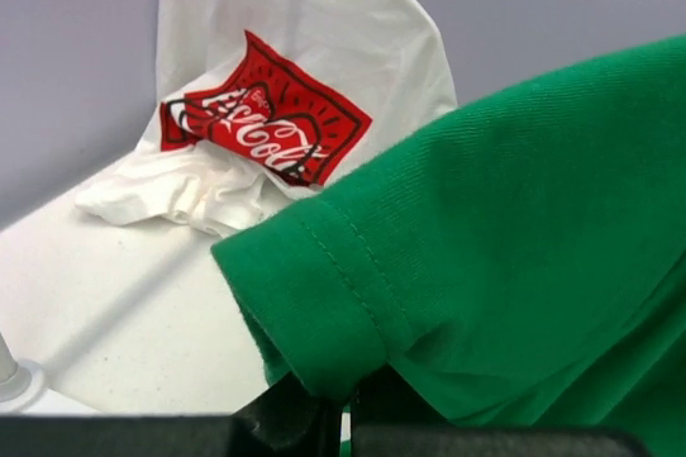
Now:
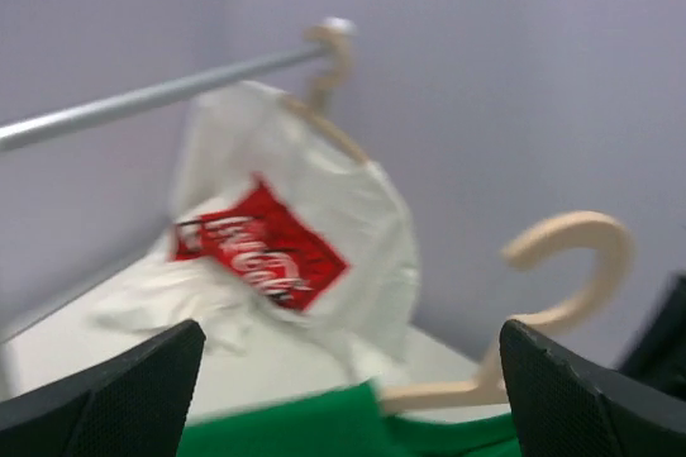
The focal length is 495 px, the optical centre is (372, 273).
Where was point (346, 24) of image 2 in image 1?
out of view
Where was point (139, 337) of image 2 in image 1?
[134, 230]
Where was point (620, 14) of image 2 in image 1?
out of view
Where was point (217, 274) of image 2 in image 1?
[215, 159]
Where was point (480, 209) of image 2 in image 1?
[521, 36]
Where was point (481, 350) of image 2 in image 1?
hidden
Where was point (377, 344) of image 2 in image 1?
hidden
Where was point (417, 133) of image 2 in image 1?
out of view
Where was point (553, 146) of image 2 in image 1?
out of view
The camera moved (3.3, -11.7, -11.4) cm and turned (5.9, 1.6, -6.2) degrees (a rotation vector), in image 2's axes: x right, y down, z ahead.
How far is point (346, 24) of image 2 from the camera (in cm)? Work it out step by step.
In image 1: out of view, so can't triangulate
Depth by eye ≈ 73.4 cm
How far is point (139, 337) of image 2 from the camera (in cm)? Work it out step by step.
In image 1: (134, 230)
Lens distortion: small
Corrected for the turn = (134, 230) rotated by (-5.9, -1.6, 6.2) degrees = (122, 254)
Shift in y = 254 - 337 = -83 px
Pixels from centre = 254 - 273 = -19 px
Depth = (focal length · move down - pixels from centre · move ahead) / shift = (495 · (-11.7) - (-19) · (-11.4)) / (-83) = (-5791.5 - 216.6) / (-83) = -6008.1 / (-83) = 72.4 cm
